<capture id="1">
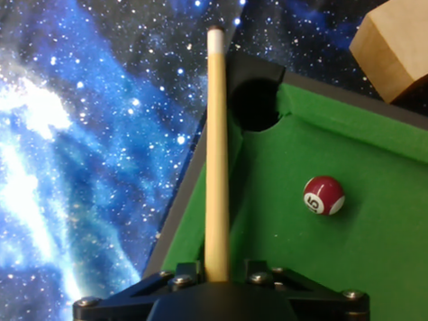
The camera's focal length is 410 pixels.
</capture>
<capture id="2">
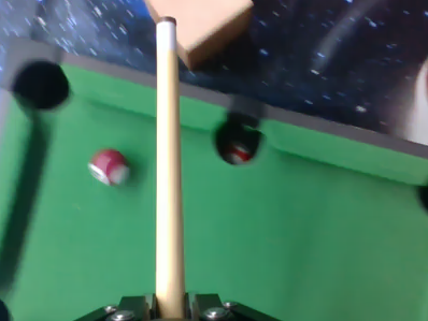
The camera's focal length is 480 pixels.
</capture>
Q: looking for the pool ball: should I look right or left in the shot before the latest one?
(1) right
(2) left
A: 1
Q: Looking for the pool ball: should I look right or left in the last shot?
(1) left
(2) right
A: 1
